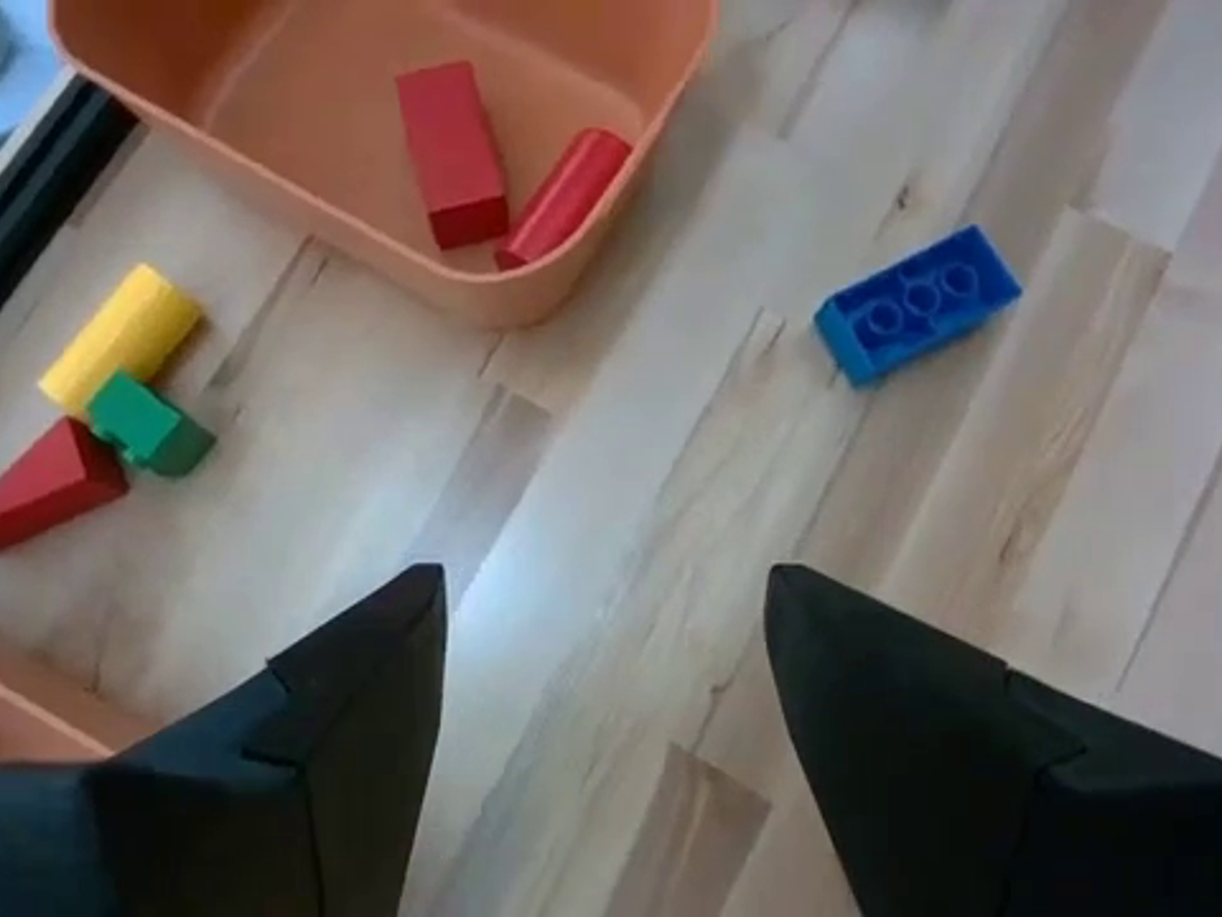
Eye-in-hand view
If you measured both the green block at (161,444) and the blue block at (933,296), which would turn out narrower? the green block
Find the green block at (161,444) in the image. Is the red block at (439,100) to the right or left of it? right
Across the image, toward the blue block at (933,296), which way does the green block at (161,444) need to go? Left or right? right
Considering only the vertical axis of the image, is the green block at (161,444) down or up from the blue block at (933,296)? down
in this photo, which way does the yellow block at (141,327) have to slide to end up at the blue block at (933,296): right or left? right
